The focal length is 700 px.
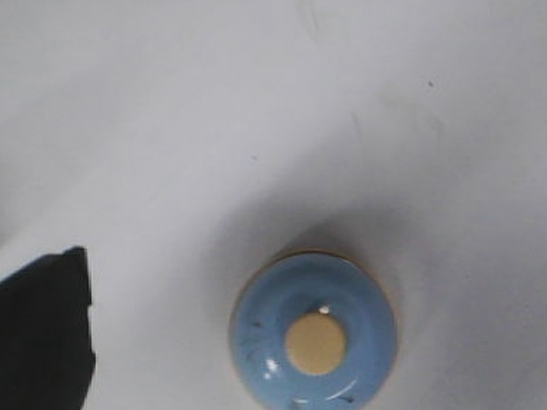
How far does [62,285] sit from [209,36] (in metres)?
0.203

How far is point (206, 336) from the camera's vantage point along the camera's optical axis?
273mm

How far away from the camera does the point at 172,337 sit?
10.75 inches

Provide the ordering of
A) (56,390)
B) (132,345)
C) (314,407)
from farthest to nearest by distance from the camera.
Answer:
(132,345) > (314,407) > (56,390)

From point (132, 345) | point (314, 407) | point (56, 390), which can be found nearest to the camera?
point (56, 390)

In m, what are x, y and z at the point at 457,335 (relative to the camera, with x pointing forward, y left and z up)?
(0.268, -0.070, -0.049)

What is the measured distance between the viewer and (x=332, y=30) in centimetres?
28.2

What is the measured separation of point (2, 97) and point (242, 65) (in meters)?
0.094

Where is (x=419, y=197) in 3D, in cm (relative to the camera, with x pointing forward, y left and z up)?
(27.4, -5.8, 0.3)

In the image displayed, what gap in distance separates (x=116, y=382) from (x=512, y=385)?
147mm

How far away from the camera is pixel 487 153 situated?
27.5cm

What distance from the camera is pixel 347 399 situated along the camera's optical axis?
23.2 cm

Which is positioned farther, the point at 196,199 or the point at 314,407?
the point at 196,199

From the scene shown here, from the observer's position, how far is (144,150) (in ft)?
0.919

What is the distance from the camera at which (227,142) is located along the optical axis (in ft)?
0.917

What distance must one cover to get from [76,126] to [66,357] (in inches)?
7.84

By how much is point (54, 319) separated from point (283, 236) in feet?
0.604

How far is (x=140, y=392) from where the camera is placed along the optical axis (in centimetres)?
27.2

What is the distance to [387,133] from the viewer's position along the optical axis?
0.278 metres

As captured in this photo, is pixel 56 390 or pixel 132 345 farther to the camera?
pixel 132 345

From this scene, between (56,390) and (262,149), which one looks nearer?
(56,390)

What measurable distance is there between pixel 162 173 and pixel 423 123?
106mm

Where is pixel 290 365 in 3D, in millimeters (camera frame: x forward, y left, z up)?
(235, -6, -52)
